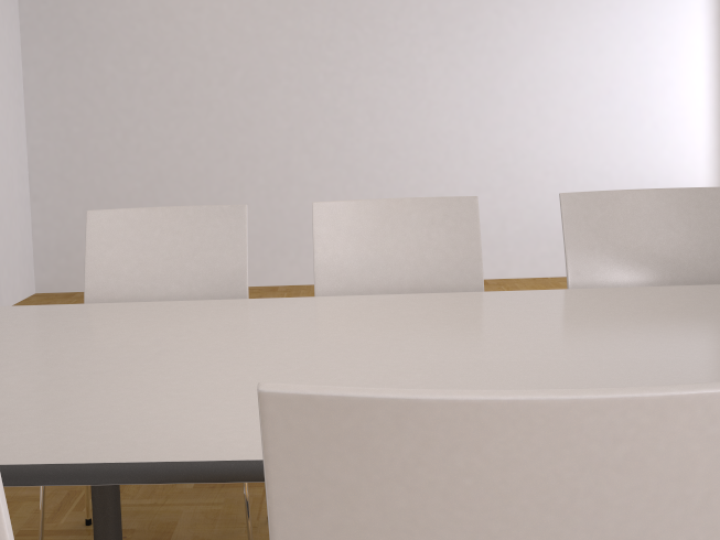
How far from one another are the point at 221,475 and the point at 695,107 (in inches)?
259

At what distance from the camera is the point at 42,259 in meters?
7.22

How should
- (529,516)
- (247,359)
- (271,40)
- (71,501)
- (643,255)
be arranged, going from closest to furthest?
1. (529,516)
2. (247,359)
3. (643,255)
4. (71,501)
5. (271,40)

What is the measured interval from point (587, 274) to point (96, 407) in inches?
65.7

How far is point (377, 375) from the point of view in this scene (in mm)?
1641

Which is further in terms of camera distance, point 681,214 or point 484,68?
point 484,68

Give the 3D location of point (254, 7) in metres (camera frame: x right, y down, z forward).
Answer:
(-0.77, -1.92, 6.98)

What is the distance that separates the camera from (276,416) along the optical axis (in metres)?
0.79

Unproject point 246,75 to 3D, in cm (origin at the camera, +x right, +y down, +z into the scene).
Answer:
(-83, -143, 705)

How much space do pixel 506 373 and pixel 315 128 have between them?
5.63 m

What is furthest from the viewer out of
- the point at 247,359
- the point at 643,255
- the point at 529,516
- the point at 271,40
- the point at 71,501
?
the point at 271,40

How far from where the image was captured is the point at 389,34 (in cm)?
703

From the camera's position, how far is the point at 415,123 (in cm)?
712

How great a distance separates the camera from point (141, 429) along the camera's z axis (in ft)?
4.49

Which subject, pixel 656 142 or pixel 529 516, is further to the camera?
pixel 656 142

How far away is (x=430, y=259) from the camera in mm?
2798

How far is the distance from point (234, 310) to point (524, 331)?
69 cm

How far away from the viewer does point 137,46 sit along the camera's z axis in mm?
7009

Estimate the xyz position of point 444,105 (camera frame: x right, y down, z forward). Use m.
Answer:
(0.61, -1.20, 7.10)

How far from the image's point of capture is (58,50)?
276 inches

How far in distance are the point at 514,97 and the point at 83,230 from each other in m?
3.33

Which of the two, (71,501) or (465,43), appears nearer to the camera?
(71,501)

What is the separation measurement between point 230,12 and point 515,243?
105 inches
